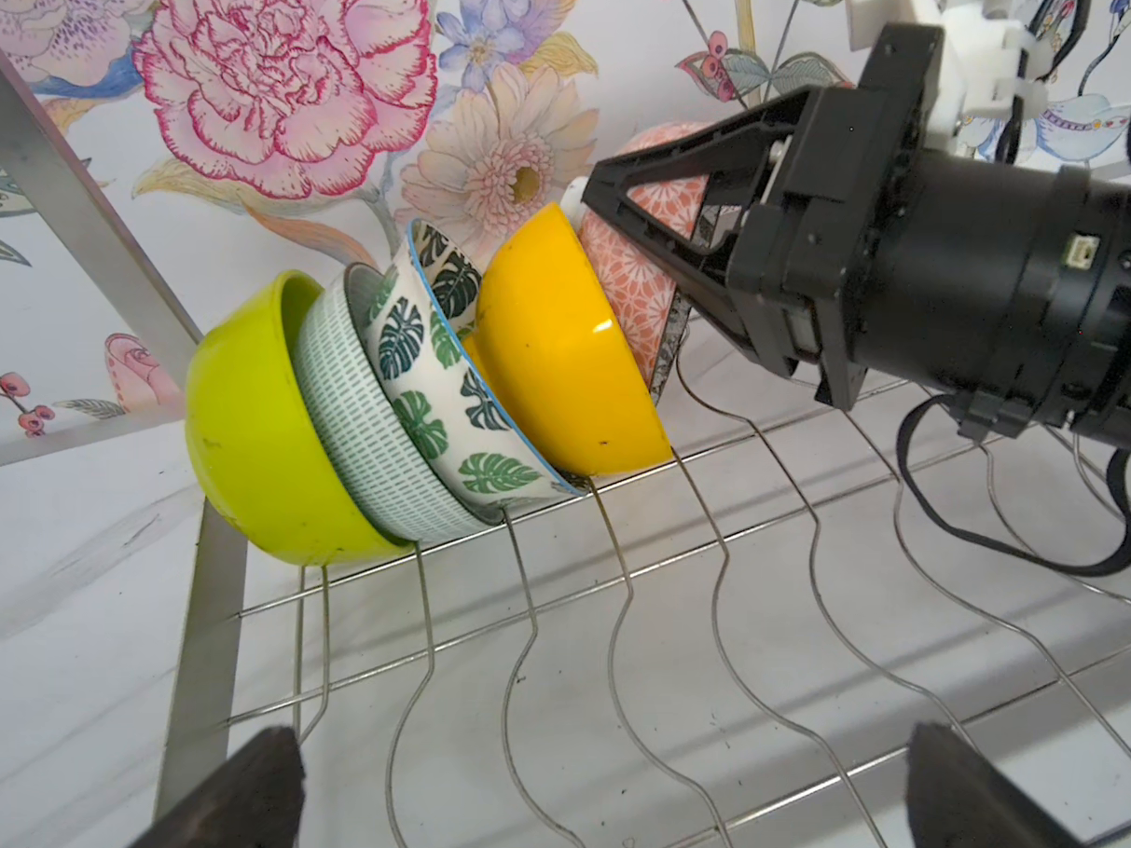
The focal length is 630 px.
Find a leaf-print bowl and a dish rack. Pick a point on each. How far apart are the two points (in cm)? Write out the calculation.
Leaf-print bowl: at (455, 417), depth ≈ 20.8 cm
Dish rack: at (461, 670), depth ≈ 26.2 cm
Offset in the image plane ≈ 10.0 cm
Depth offset = 26.2 - 20.8 = 5.4 cm
Total distance = √(offset in the image plane² + depth offset²) = √(10.0² + 5.4²) = 11.4 cm
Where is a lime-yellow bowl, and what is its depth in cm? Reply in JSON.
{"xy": [262, 464], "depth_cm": 20.3}
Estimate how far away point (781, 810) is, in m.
0.215
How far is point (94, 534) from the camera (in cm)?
34.2
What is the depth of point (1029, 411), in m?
0.153
